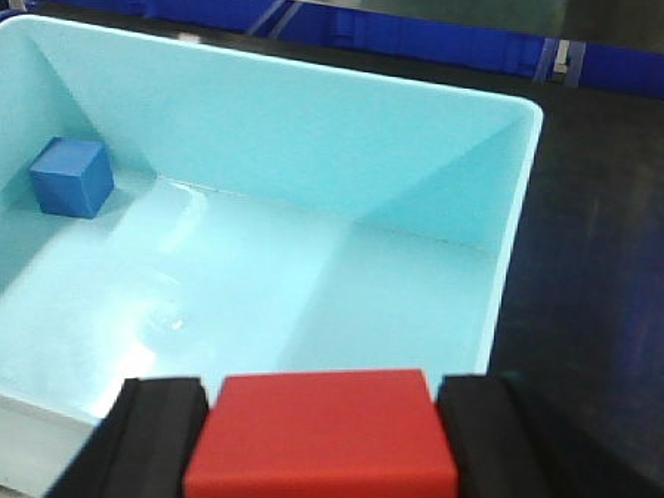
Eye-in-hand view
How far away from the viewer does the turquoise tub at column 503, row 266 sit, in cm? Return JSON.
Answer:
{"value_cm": 28.8}
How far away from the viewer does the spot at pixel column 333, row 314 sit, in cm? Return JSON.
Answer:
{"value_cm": 40.4}
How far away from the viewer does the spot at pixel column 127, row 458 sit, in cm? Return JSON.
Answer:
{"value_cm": 9.2}
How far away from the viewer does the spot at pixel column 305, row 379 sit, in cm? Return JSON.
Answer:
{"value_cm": 11.4}
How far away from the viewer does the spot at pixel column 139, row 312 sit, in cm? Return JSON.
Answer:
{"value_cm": 40.2}
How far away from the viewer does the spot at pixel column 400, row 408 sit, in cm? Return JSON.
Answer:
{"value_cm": 10.6}
